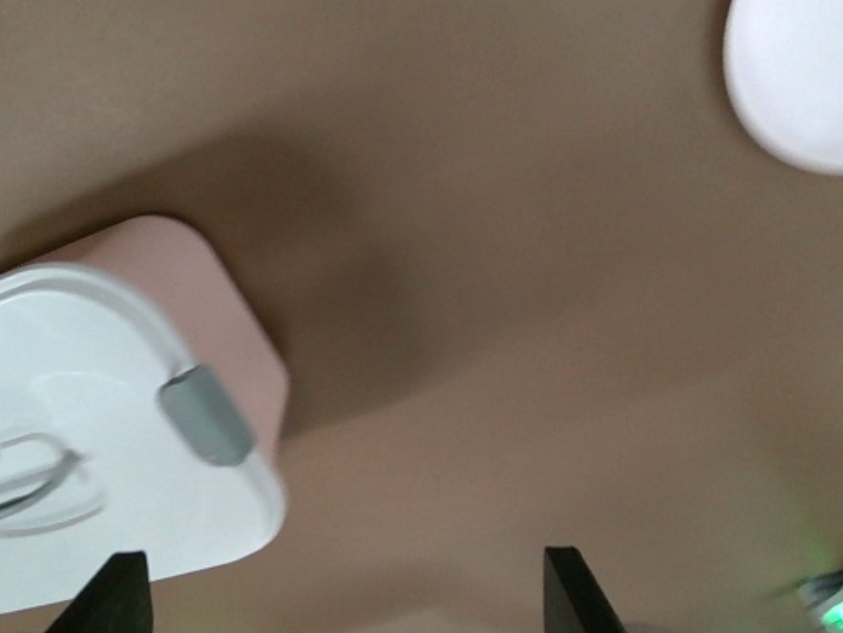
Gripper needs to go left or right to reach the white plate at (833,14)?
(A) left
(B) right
(B) right
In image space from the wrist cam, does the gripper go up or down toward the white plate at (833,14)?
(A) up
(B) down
(A) up
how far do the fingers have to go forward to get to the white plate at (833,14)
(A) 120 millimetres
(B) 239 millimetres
(B) 239 millimetres
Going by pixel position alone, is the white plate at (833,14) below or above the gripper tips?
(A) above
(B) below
(A) above
